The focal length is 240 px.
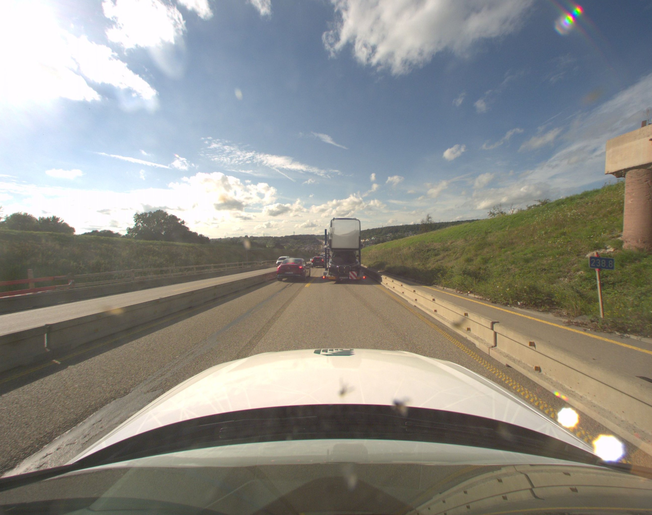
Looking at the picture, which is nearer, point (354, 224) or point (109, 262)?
point (354, 224)

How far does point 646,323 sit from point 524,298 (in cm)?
274

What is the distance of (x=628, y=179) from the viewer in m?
8.67

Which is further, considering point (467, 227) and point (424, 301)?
point (467, 227)

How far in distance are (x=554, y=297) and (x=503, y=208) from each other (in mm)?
63289

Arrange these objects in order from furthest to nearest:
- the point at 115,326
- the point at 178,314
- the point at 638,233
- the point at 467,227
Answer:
the point at 467,227
the point at 638,233
the point at 178,314
the point at 115,326

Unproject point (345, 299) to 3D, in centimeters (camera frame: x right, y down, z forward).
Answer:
(54, 153, 870)

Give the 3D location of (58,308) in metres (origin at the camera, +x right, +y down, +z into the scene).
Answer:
(-9.70, 1.83, 8.71)

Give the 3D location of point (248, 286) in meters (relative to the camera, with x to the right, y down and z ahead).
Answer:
(-4.19, 1.51, 12.39)

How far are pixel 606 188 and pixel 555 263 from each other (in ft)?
24.1

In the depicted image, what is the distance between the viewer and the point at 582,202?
14.3 meters

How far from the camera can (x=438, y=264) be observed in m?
20.1

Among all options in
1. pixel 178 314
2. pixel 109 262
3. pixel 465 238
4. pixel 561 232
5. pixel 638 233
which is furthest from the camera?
pixel 109 262

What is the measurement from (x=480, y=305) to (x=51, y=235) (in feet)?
225

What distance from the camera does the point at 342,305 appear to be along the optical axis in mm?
7624

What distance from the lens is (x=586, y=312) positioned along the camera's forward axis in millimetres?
5678

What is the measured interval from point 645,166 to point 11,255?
62947mm

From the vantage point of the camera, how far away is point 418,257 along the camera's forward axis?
26.5 meters

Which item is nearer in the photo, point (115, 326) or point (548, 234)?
point (115, 326)

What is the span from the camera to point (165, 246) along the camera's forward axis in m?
72.8

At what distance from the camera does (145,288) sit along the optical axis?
14.8 meters

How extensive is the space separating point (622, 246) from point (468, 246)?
1115 cm

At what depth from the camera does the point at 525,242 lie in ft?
46.5
